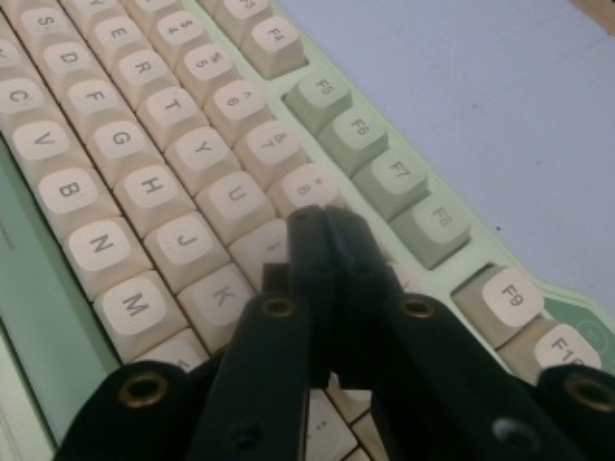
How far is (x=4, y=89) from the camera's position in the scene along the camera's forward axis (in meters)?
0.118

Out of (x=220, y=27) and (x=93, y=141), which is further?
(x=220, y=27)

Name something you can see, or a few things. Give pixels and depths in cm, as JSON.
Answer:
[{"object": "keyboard", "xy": [122, 183], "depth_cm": 11.3}]

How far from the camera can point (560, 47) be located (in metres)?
0.262

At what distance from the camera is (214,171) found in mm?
121

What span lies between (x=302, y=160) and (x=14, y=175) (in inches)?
3.20

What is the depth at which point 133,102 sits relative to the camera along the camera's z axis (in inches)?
5.12

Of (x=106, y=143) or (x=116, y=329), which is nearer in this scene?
(x=116, y=329)

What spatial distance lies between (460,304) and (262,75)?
0.100m

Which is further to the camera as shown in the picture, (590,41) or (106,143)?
(590,41)

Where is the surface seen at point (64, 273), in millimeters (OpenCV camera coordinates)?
(-61, 11, 101)

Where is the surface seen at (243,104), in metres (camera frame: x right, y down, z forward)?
(-0.020, -0.040, 0.131)

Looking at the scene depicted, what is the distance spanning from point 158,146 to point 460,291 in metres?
0.099

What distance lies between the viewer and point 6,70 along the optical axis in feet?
0.400

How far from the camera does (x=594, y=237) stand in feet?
0.622

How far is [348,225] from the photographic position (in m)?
0.094

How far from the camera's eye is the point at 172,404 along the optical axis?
0.184ft

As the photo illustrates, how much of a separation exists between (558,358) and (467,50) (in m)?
0.187
